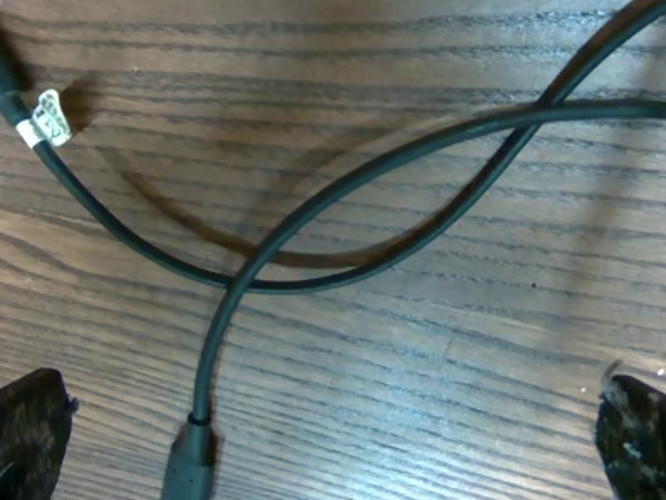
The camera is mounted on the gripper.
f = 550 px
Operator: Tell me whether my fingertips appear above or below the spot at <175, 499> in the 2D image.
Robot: Above
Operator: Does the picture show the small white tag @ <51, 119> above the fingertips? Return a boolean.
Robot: True
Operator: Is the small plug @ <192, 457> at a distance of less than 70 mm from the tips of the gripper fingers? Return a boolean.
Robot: False
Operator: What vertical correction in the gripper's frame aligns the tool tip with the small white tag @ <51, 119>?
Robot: 35 mm up
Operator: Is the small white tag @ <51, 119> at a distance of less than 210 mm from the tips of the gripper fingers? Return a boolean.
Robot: True
